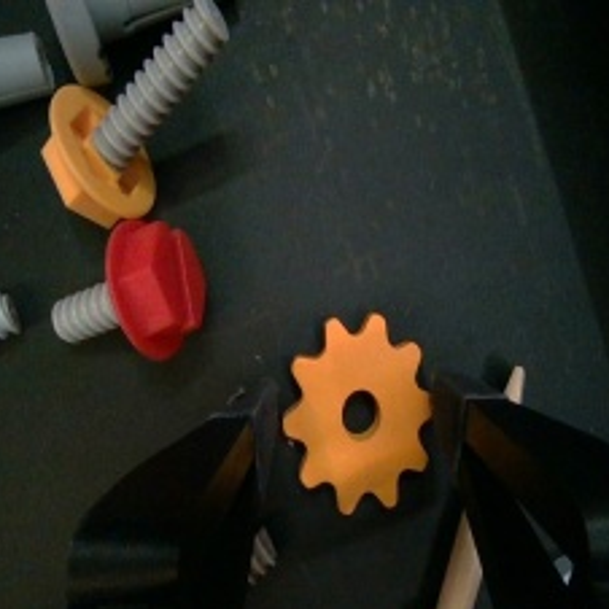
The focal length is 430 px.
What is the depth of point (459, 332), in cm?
15.0
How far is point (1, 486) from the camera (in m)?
0.137
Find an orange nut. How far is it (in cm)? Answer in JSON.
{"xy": [84, 184], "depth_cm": 11.3}
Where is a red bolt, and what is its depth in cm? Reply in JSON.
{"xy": [154, 289], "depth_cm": 11.2}
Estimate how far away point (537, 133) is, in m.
0.152
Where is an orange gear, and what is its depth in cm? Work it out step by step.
Location: (370, 462)
Edge pixels: (283, 426), (426, 401)
Apparent size = sqrt((426 - 283)**2 + (426 - 401)**2) = 145 px
True size ~ 4.9 cm
Distance from the camera = focal length * true size / apparent size = 430 * 4.9 / 145 = 14.5 cm
